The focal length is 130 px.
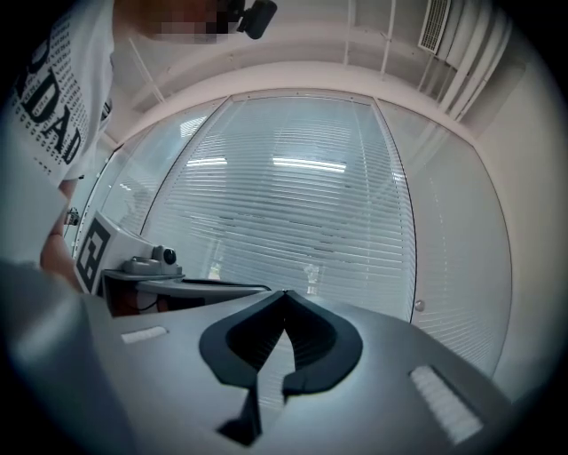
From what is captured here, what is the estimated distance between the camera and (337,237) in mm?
368

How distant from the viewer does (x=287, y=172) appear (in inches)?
17.85

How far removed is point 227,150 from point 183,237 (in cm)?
40.8

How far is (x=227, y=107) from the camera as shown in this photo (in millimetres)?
694

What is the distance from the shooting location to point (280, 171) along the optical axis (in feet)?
1.502

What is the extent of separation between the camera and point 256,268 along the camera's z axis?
1.177 feet

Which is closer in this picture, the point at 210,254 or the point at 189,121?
the point at 210,254

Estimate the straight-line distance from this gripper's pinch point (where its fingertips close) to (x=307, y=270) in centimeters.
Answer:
26.0

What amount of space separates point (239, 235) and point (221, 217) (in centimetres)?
9.4

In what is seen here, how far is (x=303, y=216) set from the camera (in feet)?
1.302

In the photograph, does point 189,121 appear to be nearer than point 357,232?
No

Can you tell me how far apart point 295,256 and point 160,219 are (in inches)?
22.74

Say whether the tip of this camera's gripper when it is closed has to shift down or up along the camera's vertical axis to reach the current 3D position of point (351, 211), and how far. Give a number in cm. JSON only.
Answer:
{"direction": "up", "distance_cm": 9.5}

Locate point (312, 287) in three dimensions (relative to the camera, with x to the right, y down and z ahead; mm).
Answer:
(72, 166, 331)

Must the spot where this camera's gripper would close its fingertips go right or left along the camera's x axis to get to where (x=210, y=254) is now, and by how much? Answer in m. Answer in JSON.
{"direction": "left", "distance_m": 0.225}

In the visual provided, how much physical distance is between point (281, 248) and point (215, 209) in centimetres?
26.9

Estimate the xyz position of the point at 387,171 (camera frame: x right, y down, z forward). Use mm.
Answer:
(386, -199, 417)

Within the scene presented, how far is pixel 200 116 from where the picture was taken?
712mm

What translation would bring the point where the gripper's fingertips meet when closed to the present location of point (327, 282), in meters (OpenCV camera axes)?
(0.118, 0.100, 0.227)

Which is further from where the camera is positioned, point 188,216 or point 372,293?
point 188,216

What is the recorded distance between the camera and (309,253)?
0.361 m

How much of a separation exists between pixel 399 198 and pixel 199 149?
904 millimetres

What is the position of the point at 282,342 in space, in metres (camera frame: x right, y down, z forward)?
(-0.007, 0.302, 0.278)

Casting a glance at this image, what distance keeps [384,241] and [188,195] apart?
28.40 inches

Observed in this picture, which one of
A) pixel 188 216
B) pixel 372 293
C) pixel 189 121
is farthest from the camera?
pixel 189 121

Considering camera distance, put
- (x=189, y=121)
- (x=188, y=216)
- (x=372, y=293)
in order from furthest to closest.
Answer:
(x=189, y=121)
(x=188, y=216)
(x=372, y=293)

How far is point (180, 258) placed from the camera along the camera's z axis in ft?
1.257
